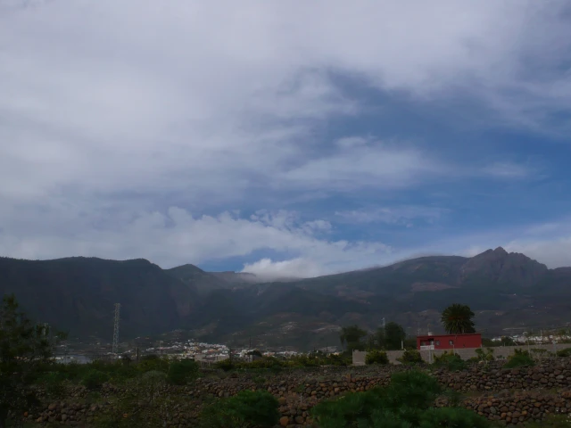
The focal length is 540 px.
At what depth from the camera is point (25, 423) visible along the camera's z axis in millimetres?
22182

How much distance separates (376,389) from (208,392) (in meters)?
14.1

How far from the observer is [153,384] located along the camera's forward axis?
14.3 m

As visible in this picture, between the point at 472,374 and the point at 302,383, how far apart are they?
7.88 m

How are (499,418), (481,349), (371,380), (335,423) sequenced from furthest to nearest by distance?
(481,349)
(371,380)
(499,418)
(335,423)

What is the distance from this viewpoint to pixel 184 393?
68.4ft

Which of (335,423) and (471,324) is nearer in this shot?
(335,423)

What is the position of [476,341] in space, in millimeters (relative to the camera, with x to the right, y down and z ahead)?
(18349, 12195, 51858)

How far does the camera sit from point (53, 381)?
18.1 m

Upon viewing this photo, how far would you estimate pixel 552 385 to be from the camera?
23547 mm

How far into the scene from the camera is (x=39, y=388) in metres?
17.4

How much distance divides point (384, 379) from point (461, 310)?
38.0m

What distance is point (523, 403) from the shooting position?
63.2ft

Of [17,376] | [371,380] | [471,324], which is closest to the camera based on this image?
[17,376]

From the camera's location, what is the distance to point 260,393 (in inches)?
749

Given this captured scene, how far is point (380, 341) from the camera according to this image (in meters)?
79.0

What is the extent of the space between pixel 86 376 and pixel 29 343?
18151 mm

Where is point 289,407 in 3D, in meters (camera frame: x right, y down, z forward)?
(0.15, 7.09, 19.78)

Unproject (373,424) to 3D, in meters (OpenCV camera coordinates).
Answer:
(1.91, 4.59, 11.78)

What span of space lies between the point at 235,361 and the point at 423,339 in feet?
68.3

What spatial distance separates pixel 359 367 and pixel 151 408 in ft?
85.6

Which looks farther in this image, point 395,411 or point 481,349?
point 481,349

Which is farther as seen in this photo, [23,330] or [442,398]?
[442,398]
